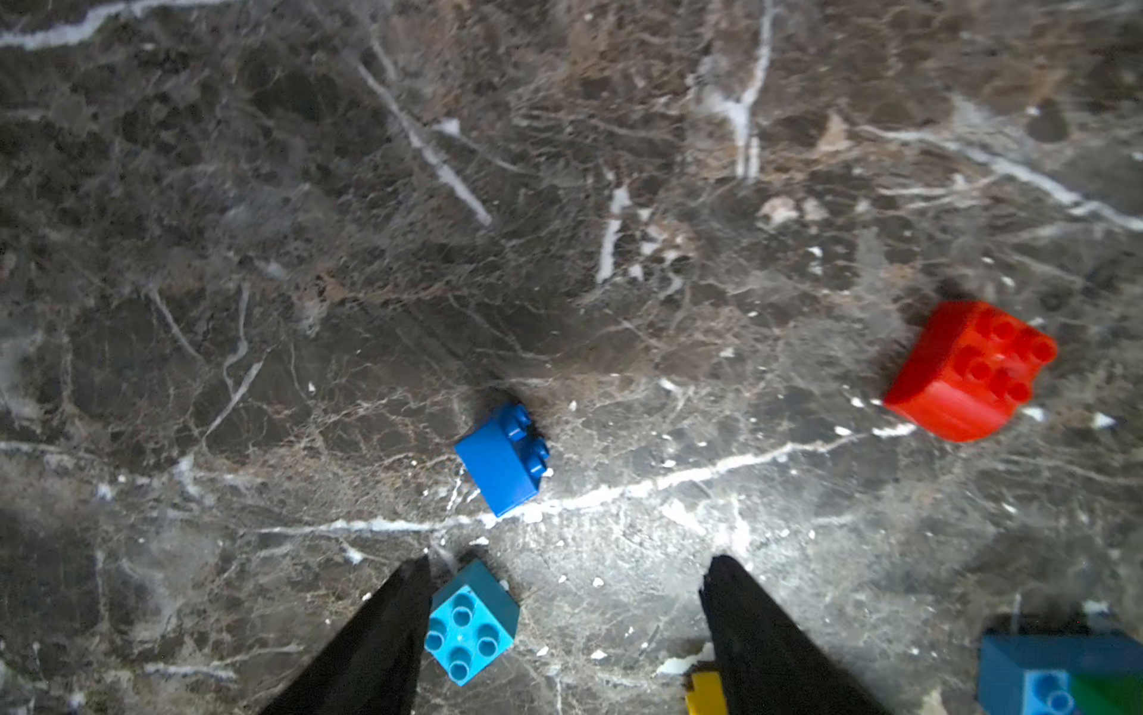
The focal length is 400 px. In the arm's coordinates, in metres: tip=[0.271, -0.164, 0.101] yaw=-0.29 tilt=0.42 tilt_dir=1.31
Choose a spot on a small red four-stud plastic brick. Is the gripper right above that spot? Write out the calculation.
Small red four-stud plastic brick: at (962, 385)
Spot straight below the gripper: (564, 456)
Offset right in the image ≈ 0.154 m
Offset up in the image ≈ 0.033 m
Image right, in the arm's axes = (cos(yaw), sin(yaw)) = (cos(-0.29), sin(-0.29)) = (0.958, -0.286)
Image up, in the arm's axes = (-sin(yaw), cos(yaw)) = (0.286, 0.958)
Move = offset right · image right + offset up · image up = 0.154 · (0.958, -0.286) + 0.033 · (0.286, 0.958) = (0.157, -0.012) m
Target = tip + move = (0.271, -0.164) + (0.157, -0.012) = (0.428, -0.176) m
Length of the move = √(0.157² + (-0.012)²) = 0.157 m
Lined up (within 0.02 m)? 0.157 ≥ 0.02, so no
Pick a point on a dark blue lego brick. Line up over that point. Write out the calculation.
Dark blue lego brick: at (502, 453)
Spot straight below the gripper: (564, 456)
Offset right in the image ≈ -0.023 m
Offset up in the image ≈ 0.011 m
Image right, in the arm's axes = (cos(yaw), sin(yaw)) = (cos(-0.29), sin(-0.29)) = (0.958, -0.286)
Image up, in the arm's axes = (-sin(yaw), cos(yaw)) = (0.286, 0.958)
Move = offset right · image right + offset up · image up = -0.023 · (0.958, -0.286) + 0.011 · (0.286, 0.958) = (-0.019, 0.017) m
Target = tip + move = (0.271, -0.164) + (-0.019, 0.017) = (0.252, -0.147) m
Length of the move = √((-0.019)² + 0.017²) = 0.025 m
Lined up already (within 0.02 m)? 0.025 ≥ 0.02, so no
